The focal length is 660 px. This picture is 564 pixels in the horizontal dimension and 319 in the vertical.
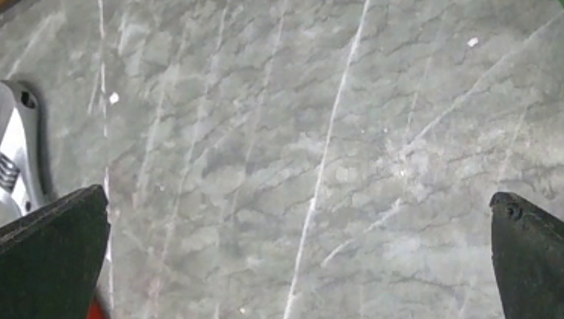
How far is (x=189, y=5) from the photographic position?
12.79 inches

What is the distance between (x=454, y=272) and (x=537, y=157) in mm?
53

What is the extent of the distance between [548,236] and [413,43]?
6.04 inches

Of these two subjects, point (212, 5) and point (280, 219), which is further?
point (212, 5)

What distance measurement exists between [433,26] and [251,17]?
91mm

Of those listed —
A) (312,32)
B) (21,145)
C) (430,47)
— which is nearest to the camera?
(430,47)

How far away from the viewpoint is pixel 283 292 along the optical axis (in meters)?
0.292

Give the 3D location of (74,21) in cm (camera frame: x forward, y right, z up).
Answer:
(38.1, -11.9, 8.0)

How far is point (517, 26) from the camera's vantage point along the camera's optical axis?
0.226m

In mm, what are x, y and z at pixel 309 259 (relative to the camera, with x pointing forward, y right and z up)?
(283, 12, -42)

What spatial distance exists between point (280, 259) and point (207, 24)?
11.8 centimetres

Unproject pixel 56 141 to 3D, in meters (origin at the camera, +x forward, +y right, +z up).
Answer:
(0.392, -0.131, 0.011)

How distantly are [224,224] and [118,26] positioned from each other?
0.422ft

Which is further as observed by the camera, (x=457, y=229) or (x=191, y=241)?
(x=191, y=241)

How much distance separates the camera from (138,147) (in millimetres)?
348

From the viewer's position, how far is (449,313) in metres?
0.244

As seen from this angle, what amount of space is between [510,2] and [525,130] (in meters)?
0.046

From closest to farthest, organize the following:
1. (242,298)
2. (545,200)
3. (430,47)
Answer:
1. (545,200)
2. (430,47)
3. (242,298)

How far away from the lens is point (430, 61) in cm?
24.7

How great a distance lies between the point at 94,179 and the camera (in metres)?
0.370

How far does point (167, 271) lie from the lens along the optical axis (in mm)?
335

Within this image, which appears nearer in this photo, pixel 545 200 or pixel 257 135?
pixel 545 200

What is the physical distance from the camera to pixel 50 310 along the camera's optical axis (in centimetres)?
12.4
